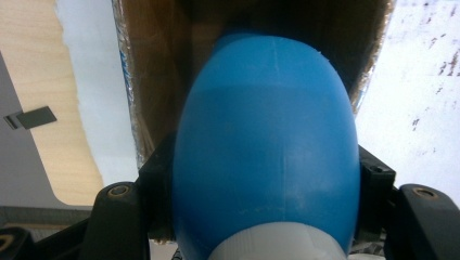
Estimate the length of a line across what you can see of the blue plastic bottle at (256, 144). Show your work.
True span ≈ 5.8 cm
Opposite edges: (175, 149), (356, 140)
Apparent span = √((356 - 175)² + (149 - 140)²) = 181 px
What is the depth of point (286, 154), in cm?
6.5
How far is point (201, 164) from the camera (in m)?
0.069
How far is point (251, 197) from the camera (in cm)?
6.3
